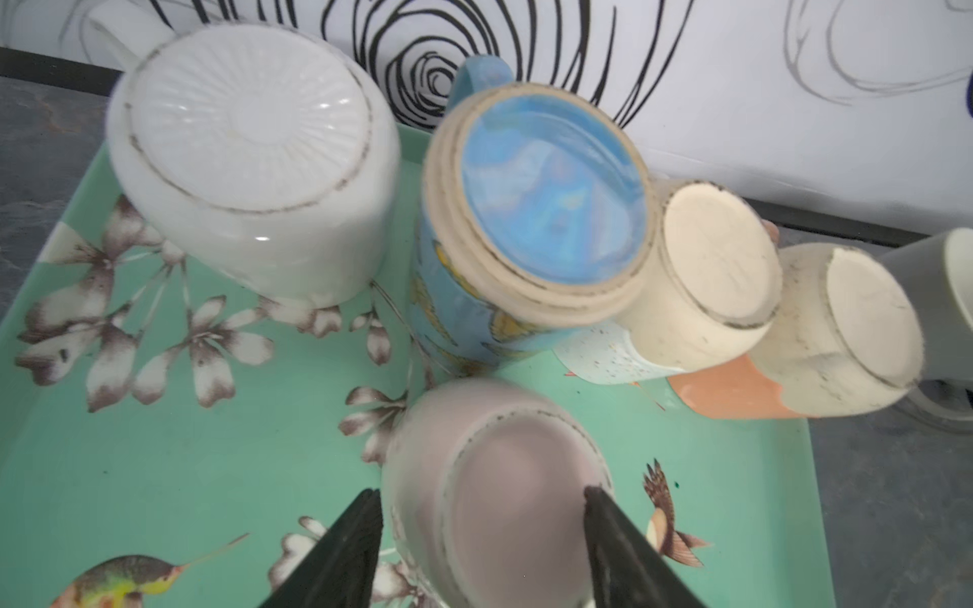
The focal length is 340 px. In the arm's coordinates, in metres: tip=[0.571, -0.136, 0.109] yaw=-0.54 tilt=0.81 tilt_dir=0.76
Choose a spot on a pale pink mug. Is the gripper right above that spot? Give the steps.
Pale pink mug: pixel (500, 500)
Going straight down, the gripper lands at: (483, 500)
Error right in the picture ~ 0.003 m
Error up in the picture ~ 0.001 m
Picture right, in the arm's axes = (cos(yaw), sin(yaw)) = (cos(-0.54), sin(-0.54)) = (0.858, -0.514)
Picture up, in the arm's axes = (-sin(yaw), cos(yaw)) = (0.514, 0.858)
Move = error right * picture right + error up * picture up = 0.003 * (0.858, -0.514) + 0.001 * (0.514, 0.858) = (0.003, -0.001) m
New position = tip + move = (0.571, -0.136) + (0.003, -0.001) = (0.574, -0.137) m
Distance to move = sqrt(0.003**2 + (-0.001)**2) = 0.003 m
Lined up (within 0.02 m)? 0.003 < 0.02, so yes
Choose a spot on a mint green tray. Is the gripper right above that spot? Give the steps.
Mint green tray: pixel (158, 473)
Going straight down, the gripper lands at: (483, 500)
Error right in the picture ~ -0.124 m
Error up in the picture ~ -0.001 m
Picture right, in the arm's axes = (cos(yaw), sin(yaw)) = (cos(-0.54), sin(-0.54)) = (0.858, -0.514)
Picture up, in the arm's axes = (-sin(yaw), cos(yaw)) = (0.514, 0.858)
Move = error right * picture right + error up * picture up = -0.124 * (0.858, -0.514) + (-0.001) * (0.514, 0.858) = (-0.107, 0.063) m
New position = tip + move = (0.571, -0.136) + (-0.107, 0.063) = (0.464, -0.073) m
Distance to move = sqrt((-0.107)**2 + 0.063**2) = 0.124 m
Lined up (within 0.02 m)? 0.124 >= 0.02, so no
